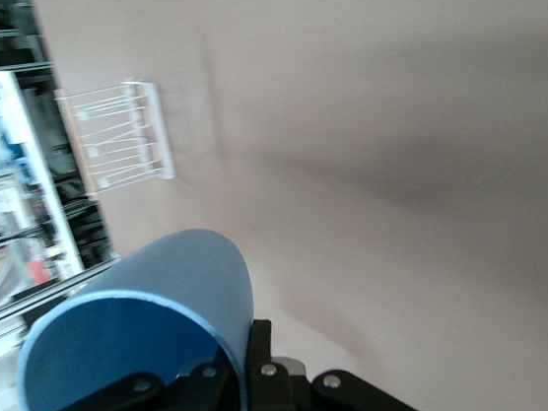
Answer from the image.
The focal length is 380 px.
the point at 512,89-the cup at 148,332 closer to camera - The cup at 148,332.
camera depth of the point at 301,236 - 66 cm.
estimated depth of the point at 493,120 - 37 cm.
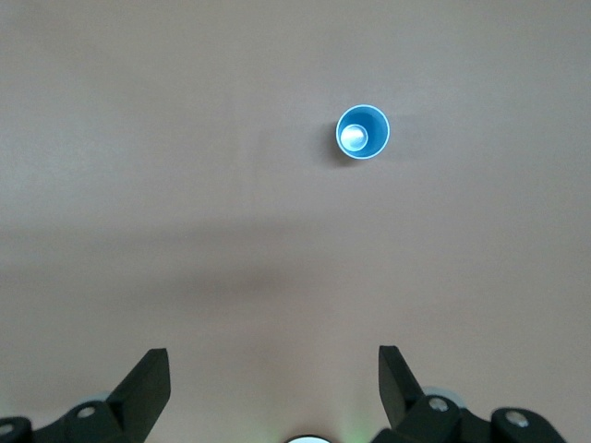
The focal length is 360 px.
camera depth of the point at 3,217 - 69 cm.
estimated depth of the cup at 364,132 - 62 cm.
